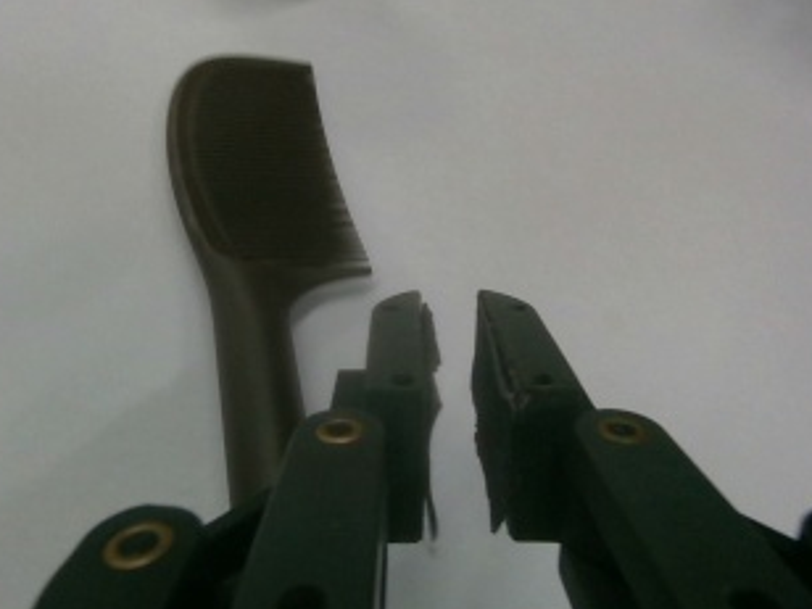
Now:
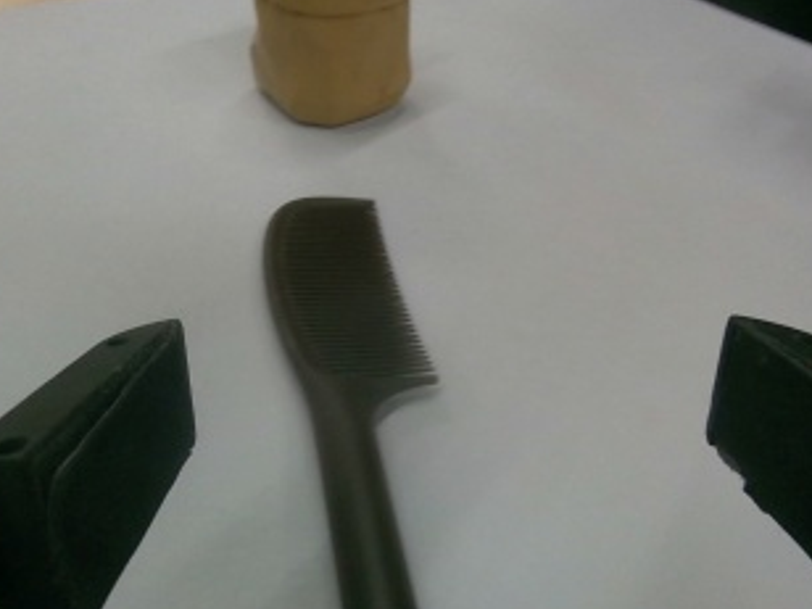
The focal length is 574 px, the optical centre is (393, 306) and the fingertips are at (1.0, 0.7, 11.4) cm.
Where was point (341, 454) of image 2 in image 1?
[243, 352]
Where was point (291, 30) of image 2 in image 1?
out of view
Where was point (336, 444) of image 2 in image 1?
[238, 339]
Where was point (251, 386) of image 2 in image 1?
[143, 271]
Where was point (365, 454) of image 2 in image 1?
[273, 353]
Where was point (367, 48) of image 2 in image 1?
out of view
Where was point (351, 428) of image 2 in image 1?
[259, 322]
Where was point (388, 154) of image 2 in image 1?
[333, 12]
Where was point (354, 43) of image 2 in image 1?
out of view
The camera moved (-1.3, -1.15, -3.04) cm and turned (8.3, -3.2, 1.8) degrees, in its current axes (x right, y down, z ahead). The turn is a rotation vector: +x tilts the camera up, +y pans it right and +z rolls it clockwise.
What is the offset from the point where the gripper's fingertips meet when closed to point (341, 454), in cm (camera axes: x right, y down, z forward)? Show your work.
Same point in image 1: (243, 352)
Lens distortion: small
With the camera's turn undone = (243, 352) rotated by (-8.3, 3.2, -1.8) degrees = (277, 440)
Shift in x = 277 - 341 = -64 px
Pixels from centre = 277 - 393 = -116 px
Depth = (focal length × move right - pixels from centre × move ahead) / shift = (574 × (-1.3) - (-116) × (-3.04)) / (-64) = (-746.2 - 352.64) / (-64) = -1098.84 / (-64) = 17.2 cm
Right of the camera = (x - centre x) × depth / focal length = (341 - 393) × 17.2 / 574 = -1.6 cm
Down from the camera = (y - centre y) × depth / focal length = (454 - 306) × 17.2 / 574 = 4.4 cm
From the fingertips = (right, down, depth) - fingertips = (-1.6, 4.4, 17.2) - (1.0, 0.7, 11.4) = (-2.6, 3.7, 5.8) cm
Between the fingers? no
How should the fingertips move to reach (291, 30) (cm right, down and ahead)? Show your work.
Same point in image 1: out of view, so can't triangulate
Estimated depth ≈ 26.0 cm
Right of the camera = (x - centre x) × depth / focal length = (291 - 393) × 26.0 / 574 = -4.6 cm
Down from the camera = (y - centre y) × depth / focal length = (30 - 306) × 26.0 / 574 = -12.5 cm
From the fingertips = (right, down, depth) - fingertips = (-4.6, -12.5, 26.0) - (1.0, 0.7, 11.4) = (-5.6, -13.2, 14.6) cm
Between the fingers? no
